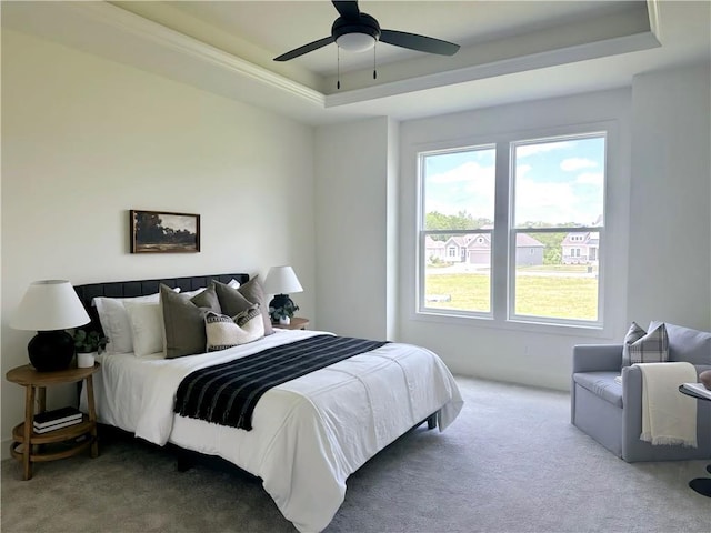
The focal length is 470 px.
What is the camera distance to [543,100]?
15.7 ft

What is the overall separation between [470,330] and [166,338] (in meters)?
3.29

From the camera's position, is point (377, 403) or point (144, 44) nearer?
point (377, 403)

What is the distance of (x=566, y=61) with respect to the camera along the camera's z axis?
12.5ft

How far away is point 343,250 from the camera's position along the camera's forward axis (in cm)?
577

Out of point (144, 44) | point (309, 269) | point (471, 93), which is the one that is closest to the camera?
point (144, 44)

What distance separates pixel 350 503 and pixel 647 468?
6.45 ft

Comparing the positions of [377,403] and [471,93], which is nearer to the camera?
[377,403]

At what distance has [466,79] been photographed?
422cm

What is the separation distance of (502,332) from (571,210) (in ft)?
4.76

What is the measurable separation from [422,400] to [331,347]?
78 centimetres

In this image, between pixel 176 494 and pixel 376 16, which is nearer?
pixel 176 494

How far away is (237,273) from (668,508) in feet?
13.0

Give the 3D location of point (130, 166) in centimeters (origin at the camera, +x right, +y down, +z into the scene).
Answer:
(-187, -84, 394)

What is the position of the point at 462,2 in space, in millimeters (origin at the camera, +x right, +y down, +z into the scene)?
(806, -1984, 3561)

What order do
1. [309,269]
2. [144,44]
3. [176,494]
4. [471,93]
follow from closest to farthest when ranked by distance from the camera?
1. [176,494]
2. [144,44]
3. [471,93]
4. [309,269]

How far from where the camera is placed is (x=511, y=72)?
4.02 metres

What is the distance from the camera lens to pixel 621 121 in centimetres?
441

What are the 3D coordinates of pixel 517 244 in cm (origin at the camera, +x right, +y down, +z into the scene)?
(173, -23, 507)

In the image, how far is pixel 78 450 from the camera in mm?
3082

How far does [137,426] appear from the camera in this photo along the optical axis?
3070 millimetres

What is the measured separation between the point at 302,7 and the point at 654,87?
2.96m

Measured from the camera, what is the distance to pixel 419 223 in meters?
5.65
